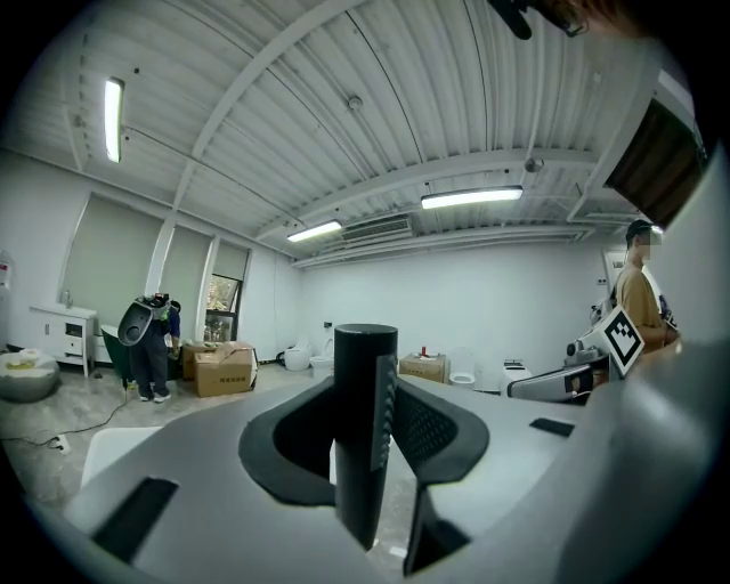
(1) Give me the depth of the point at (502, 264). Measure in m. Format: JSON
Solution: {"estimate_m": 2.367}
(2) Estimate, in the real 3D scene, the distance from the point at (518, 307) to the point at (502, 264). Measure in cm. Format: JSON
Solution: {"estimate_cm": 75.9}
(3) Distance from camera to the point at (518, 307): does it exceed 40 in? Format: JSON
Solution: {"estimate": true}
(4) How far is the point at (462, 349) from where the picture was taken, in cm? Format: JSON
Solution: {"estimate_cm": 225.2}
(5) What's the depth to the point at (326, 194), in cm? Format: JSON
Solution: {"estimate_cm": 218.4}
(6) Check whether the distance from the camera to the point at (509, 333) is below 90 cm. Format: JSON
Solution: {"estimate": false}
